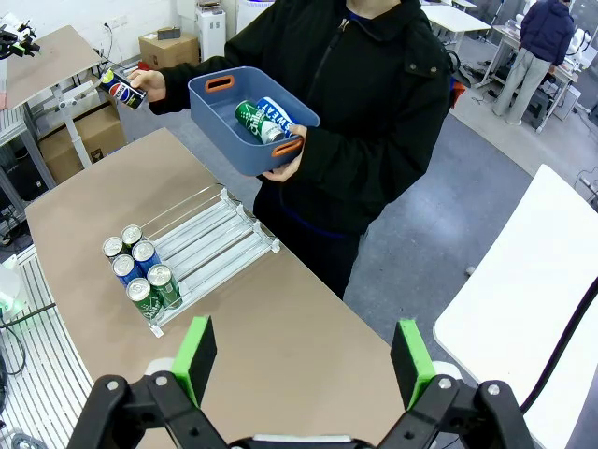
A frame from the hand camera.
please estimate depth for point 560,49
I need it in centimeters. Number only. 207.5
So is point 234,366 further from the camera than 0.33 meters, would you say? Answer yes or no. Yes
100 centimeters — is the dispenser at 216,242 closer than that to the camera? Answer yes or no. Yes
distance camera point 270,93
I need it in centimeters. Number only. 72.3
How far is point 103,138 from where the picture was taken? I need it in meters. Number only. 1.889
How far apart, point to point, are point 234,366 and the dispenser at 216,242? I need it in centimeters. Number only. 32.4
